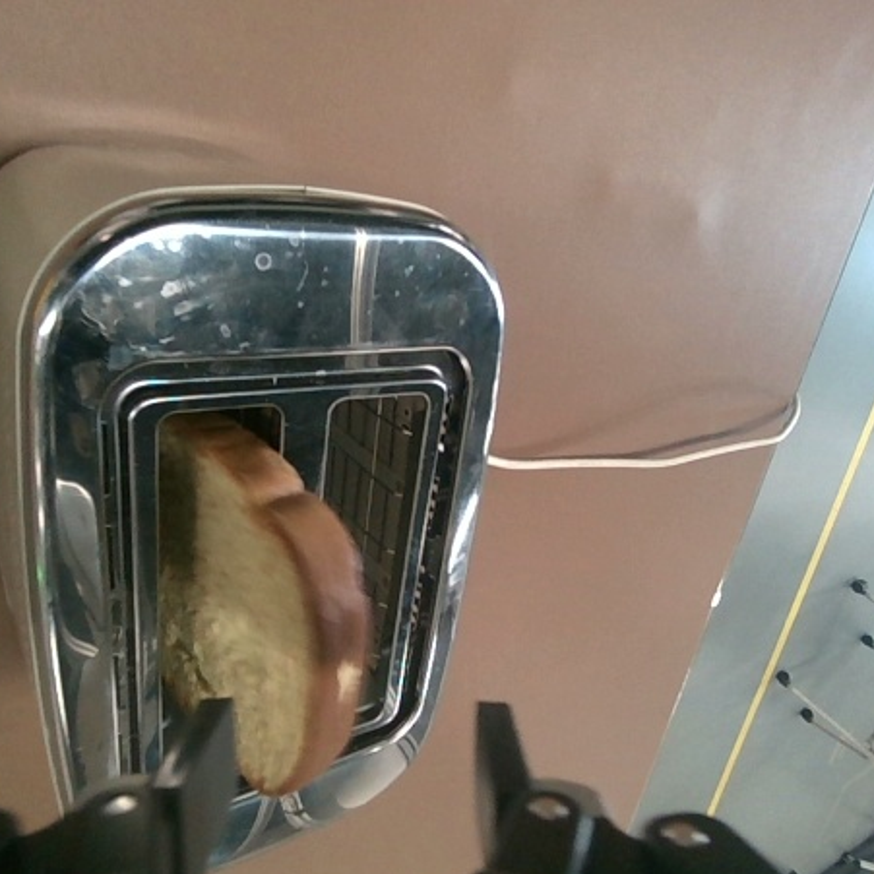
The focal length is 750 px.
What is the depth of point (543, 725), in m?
0.722
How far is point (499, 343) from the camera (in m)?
0.252
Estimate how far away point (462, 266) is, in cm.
23.2
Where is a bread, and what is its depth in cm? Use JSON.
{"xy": [260, 623], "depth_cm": 20.9}
